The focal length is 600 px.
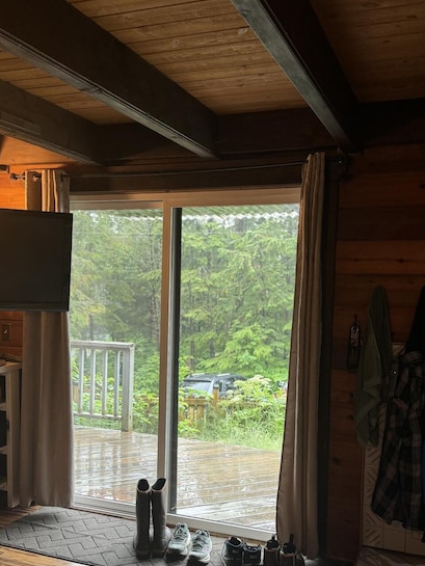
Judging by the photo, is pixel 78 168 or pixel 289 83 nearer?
pixel 289 83

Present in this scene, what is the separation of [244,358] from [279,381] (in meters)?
0.23

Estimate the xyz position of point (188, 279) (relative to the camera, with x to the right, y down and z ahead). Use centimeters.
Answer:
(-14, -2, 352)

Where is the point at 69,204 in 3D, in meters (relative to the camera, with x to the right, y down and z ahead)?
(-0.87, -0.48, 3.64)

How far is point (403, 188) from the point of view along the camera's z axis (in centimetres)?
303

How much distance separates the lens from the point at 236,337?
3430 mm

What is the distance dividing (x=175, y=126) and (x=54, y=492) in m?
2.30

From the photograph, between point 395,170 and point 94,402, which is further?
point 94,402

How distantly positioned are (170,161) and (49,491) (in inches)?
83.1

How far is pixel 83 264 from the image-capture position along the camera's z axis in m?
3.74

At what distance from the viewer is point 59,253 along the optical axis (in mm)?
3426

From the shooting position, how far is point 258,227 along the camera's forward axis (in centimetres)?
338

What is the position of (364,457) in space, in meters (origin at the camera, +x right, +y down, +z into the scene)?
(0.78, 0.90, 3.06)

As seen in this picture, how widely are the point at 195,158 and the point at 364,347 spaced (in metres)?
1.38

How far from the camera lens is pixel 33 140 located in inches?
118

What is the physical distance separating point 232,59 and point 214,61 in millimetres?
74

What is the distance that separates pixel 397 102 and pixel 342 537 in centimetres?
222

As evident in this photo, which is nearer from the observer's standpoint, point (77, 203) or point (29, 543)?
point (29, 543)

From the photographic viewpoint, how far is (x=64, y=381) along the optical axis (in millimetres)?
3544

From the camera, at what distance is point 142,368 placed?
3.63 metres

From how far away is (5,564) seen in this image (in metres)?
2.93
